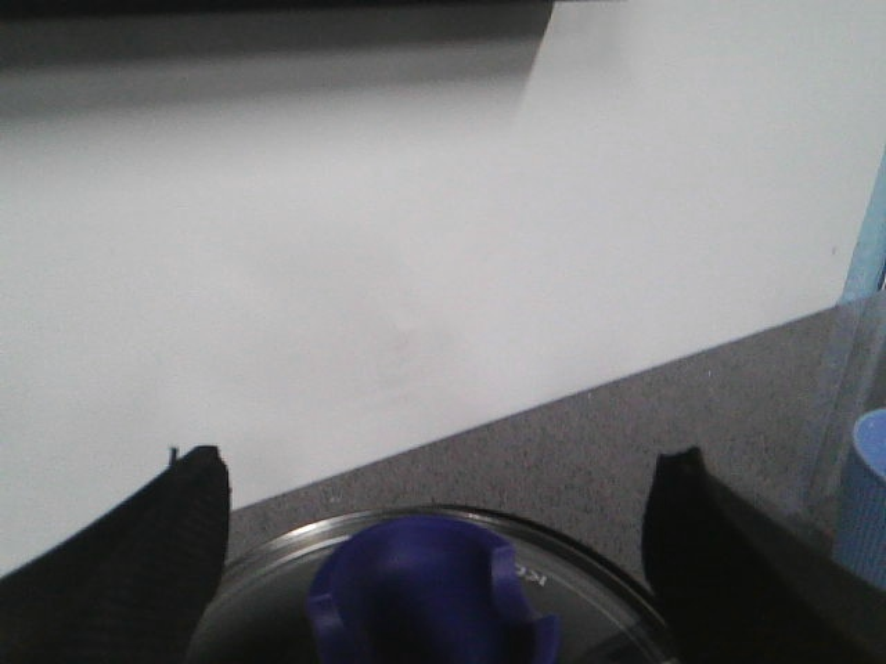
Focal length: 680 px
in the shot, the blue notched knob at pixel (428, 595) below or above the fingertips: below
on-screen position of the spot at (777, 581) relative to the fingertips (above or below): below
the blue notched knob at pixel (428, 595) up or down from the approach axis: down
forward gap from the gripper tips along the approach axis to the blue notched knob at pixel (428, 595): 0.043 m
